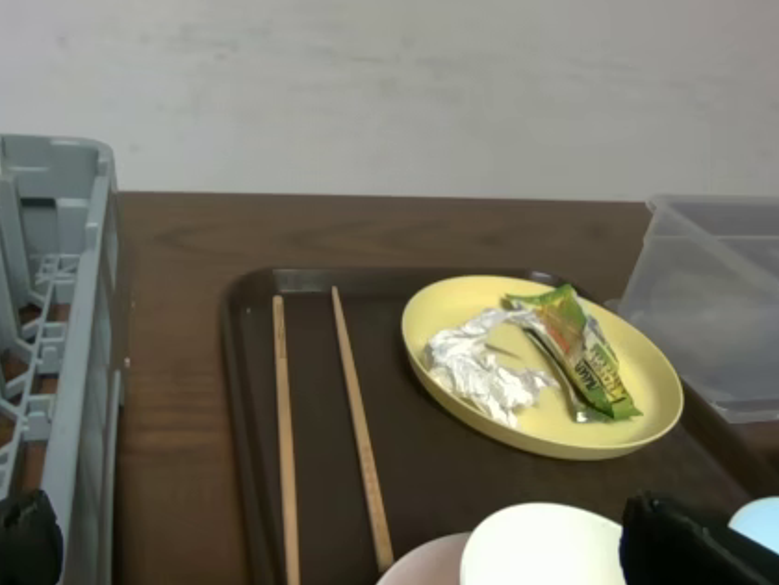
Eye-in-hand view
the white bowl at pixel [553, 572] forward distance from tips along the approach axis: 0.064 meters
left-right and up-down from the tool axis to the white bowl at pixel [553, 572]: right 0.069 meters, then down 0.086 meters
